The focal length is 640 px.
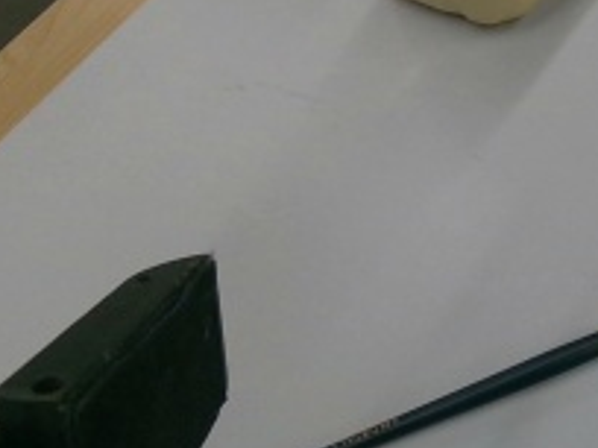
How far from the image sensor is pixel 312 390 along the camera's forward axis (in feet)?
0.723

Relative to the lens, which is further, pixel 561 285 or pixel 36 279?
pixel 36 279

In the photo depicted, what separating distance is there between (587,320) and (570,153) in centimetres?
6.7

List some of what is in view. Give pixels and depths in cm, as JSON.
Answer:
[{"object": "brush", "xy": [502, 385], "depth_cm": 19.3}]

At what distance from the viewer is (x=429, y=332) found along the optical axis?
215 mm

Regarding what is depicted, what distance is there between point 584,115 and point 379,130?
83 mm

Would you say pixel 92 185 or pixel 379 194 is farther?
pixel 92 185

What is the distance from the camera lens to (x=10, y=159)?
340 millimetres

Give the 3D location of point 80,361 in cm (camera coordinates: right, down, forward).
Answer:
(-2.3, 1.5, 7.2)

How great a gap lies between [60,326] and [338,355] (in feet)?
0.398

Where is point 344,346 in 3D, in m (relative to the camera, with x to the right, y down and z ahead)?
(0.017, 0.044, 0.224)

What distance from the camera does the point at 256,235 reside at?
263mm

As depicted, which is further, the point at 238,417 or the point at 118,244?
the point at 118,244

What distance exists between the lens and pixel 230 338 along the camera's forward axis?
244mm

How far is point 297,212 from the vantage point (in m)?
0.261

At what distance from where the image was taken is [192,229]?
0.276 m

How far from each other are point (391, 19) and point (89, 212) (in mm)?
162

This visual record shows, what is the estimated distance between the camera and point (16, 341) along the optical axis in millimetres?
281
